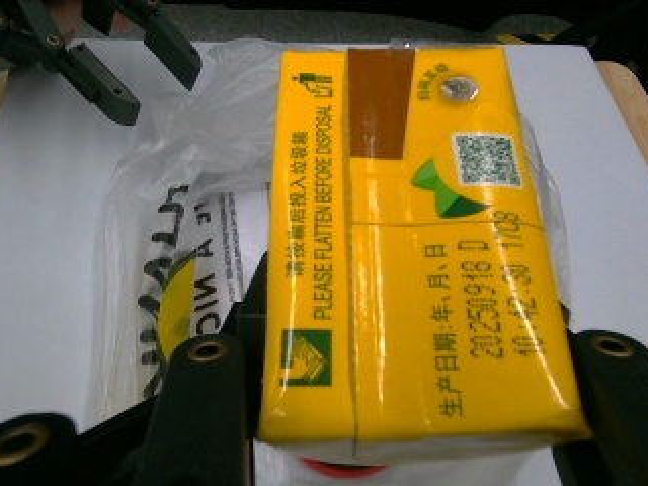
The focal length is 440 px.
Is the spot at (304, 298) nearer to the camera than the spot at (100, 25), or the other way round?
spot at (304, 298)
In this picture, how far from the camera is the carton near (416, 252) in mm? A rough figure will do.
73
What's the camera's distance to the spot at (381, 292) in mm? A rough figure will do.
71
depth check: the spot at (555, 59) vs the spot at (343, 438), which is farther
spot at (555, 59)
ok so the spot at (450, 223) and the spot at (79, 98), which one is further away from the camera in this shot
spot at (79, 98)
